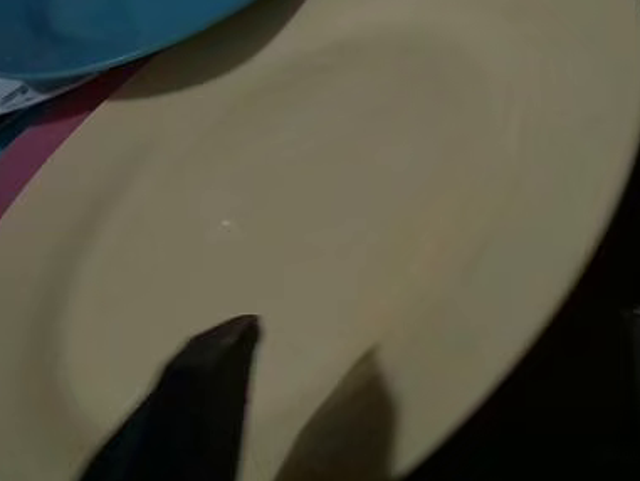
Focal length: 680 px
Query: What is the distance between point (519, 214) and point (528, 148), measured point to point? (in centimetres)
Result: 1.8 cm
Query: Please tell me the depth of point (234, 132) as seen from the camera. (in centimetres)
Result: 21.6 cm
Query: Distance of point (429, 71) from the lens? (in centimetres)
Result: 18.0 cm
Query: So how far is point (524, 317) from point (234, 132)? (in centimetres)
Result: 13.2 cm
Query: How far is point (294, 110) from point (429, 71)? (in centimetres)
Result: 4.5 cm
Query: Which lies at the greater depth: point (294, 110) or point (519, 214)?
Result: Point (294, 110)
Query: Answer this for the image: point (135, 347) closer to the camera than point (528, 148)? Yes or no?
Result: No
